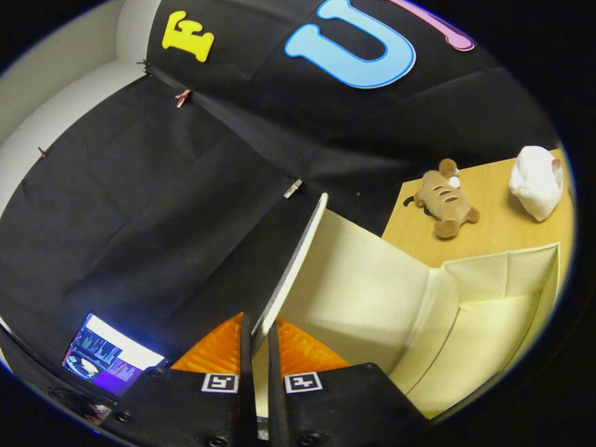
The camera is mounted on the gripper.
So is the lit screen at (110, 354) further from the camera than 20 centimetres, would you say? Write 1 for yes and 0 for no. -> 1
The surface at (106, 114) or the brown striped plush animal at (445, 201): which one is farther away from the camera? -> the surface at (106, 114)
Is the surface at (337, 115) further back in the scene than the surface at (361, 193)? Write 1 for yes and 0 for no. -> 0
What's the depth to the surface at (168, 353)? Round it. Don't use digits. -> fifty-nine centimetres
